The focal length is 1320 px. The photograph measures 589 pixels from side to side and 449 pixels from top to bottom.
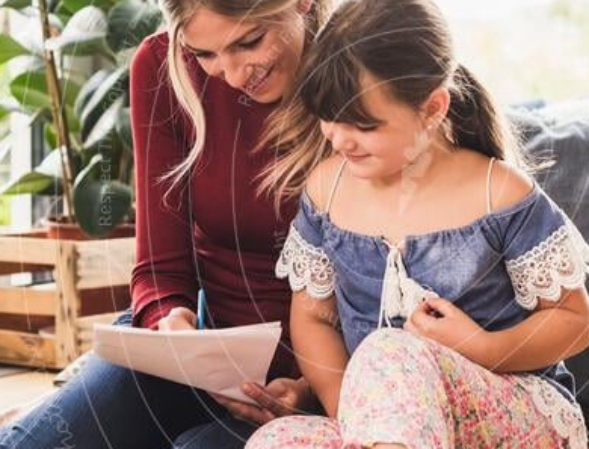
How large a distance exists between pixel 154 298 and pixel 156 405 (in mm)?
99

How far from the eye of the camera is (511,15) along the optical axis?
1.08 m

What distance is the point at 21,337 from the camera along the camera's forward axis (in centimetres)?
193

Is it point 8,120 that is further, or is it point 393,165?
point 8,120

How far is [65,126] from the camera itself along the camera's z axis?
6.46ft

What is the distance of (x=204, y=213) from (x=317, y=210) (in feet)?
0.56

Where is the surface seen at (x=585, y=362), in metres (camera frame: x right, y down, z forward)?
(0.33, 0.16, 1.48)

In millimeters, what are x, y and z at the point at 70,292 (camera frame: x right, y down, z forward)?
(-316, 96, 1911)

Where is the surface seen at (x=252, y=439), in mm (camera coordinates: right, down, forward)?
(-33, 171, 1065)

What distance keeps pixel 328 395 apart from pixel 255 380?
0.06 m

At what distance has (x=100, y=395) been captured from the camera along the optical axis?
46.6 inches

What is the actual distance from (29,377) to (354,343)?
2.99 ft

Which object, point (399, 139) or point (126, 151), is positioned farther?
point (126, 151)

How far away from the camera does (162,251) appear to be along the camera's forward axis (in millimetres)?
1212

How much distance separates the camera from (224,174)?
119cm

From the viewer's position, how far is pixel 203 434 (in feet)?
3.80

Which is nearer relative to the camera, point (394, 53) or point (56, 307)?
point (394, 53)

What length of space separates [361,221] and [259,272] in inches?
7.0

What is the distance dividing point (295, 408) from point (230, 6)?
0.33 m

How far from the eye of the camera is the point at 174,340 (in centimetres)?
105

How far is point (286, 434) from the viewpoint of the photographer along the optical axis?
104cm
